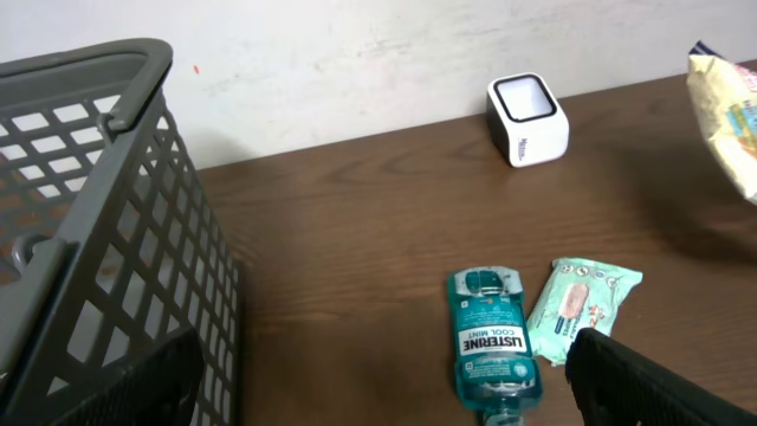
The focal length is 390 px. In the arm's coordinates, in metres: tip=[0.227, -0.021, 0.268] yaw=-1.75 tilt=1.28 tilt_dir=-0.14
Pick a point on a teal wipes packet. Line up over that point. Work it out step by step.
Teal wipes packet: pixel (589, 284)
Where the gripper would land: below the image
Error right in the image ≈ 0.176 m
Error up in the image ≈ 0.179 m
Image right, in the arm's axes = (cos(yaw), sin(yaw)) = (cos(-1.75), sin(-1.75)) = (-0.178, -0.984)
Image up, in the arm's axes = (-sin(yaw), cos(yaw)) = (0.984, -0.178)
Move = error right * image right + error up * image up = 0.176 * (-0.178, -0.984) + 0.179 * (0.984, -0.178) = (0.145, -0.205) m
New position = tip + move = (0.227, -0.021) + (0.145, -0.205) = (0.372, -0.226) m
Length of the move = sqrt(0.145^2 + (-0.205)^2) = 0.251 m
Already lined up (within 0.02 m)? 0.251 >= 0.02, so no
